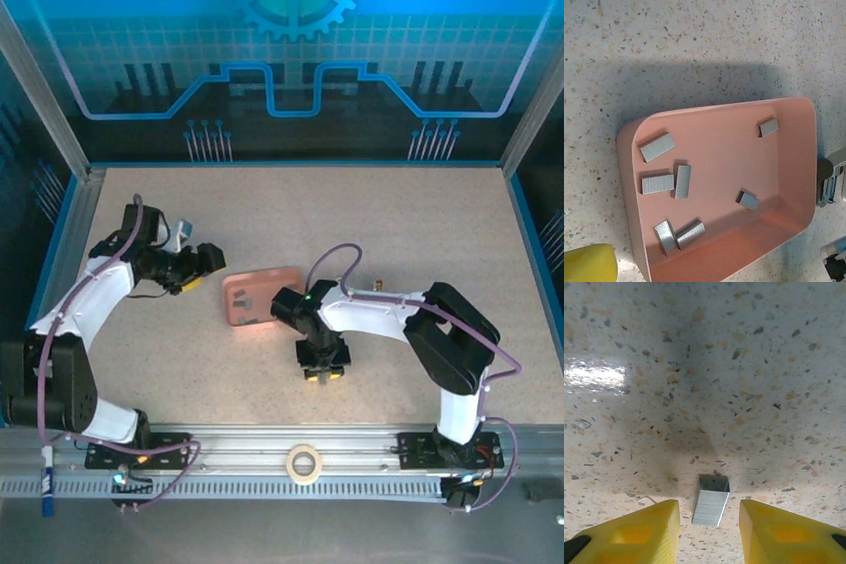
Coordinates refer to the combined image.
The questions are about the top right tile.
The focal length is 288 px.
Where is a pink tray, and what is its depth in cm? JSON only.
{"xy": [713, 274], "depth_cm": 21.9}
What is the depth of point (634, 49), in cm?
19.5
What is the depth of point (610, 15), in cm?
18.2
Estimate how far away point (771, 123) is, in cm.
28.9
